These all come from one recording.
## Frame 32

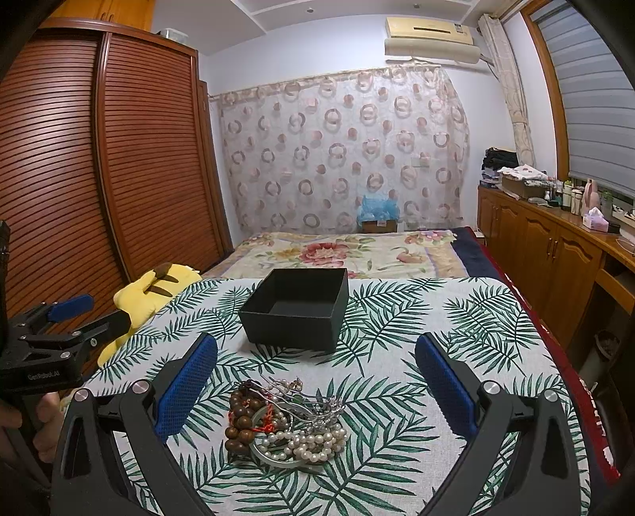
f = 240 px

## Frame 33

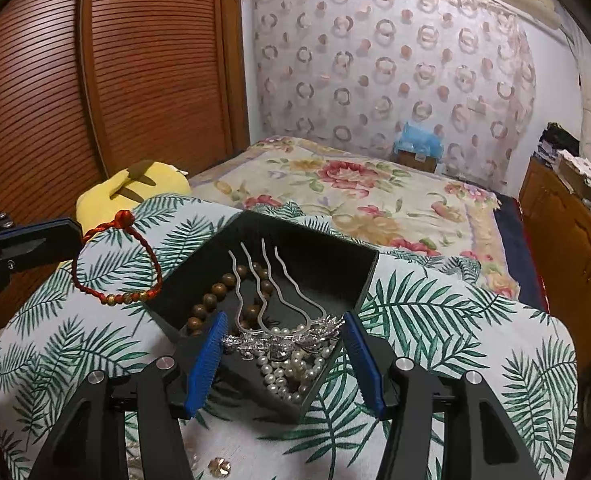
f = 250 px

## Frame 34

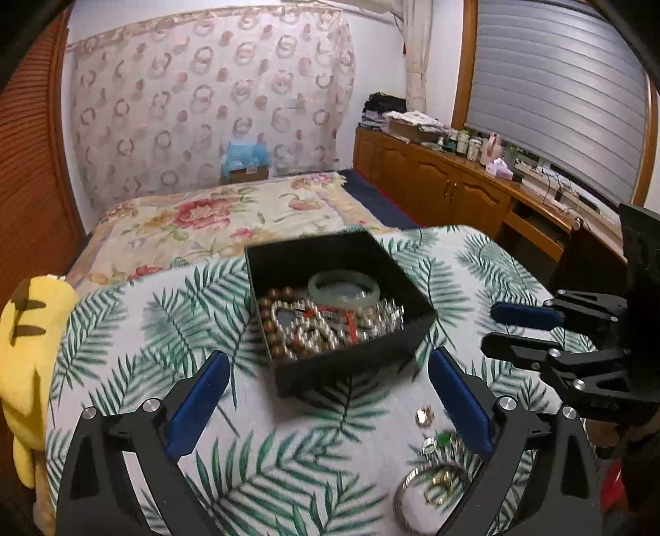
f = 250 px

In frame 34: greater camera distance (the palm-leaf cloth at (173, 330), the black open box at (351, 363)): the palm-leaf cloth
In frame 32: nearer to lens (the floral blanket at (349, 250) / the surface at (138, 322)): the surface at (138, 322)
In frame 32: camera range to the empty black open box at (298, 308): 15.6 in
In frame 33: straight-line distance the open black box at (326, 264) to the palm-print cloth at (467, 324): 5.9 in
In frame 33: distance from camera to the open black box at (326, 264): 8.1 in
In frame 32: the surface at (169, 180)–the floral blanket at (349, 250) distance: 40.5 in
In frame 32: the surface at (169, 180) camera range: 39.5 in
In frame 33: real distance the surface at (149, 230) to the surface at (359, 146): 75.3 in
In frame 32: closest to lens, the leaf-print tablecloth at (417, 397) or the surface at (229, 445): the surface at (229, 445)
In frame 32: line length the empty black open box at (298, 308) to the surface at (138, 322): 19.4 in
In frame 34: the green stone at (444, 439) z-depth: 6.0 in
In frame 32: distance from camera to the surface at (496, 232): 61.5 in
